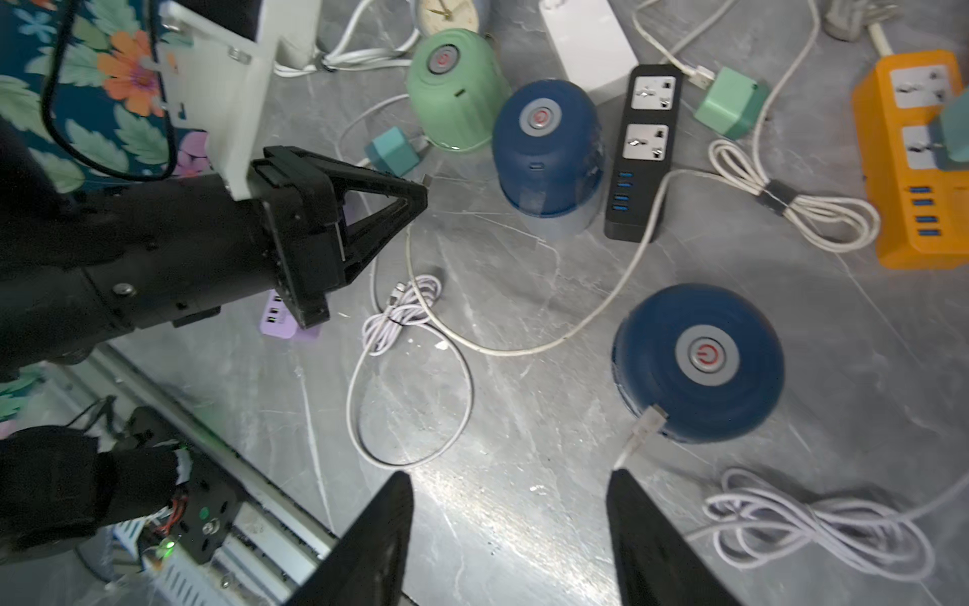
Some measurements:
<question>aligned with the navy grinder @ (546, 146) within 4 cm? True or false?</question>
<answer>false</answer>
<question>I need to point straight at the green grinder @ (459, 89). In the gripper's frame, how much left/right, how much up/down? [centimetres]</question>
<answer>Move 3.4 cm left and 10.3 cm up.</answer>
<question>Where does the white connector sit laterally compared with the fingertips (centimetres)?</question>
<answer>7.7 cm right, roughly.</answer>
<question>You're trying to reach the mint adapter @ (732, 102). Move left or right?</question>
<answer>Pretty sure it's right.</answer>
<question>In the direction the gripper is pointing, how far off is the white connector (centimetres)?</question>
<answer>7.0 cm or so.</answer>
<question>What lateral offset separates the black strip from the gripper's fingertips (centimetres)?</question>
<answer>Looks like 12.3 cm right.</answer>
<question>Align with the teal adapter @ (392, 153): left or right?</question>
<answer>I'm going with left.</answer>
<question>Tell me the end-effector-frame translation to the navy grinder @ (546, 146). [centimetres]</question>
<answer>You'd move 3.0 cm right, 6.8 cm up and 18.7 cm forward.</answer>
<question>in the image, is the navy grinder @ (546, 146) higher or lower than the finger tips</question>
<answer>In the image, the navy grinder @ (546, 146) appears higher than the finger tips.</answer>
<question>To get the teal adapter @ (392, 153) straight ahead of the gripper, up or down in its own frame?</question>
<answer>It's up in the gripper's frame.</answer>
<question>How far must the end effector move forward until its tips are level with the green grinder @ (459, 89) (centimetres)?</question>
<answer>24.5 cm from the fingertips.</answer>
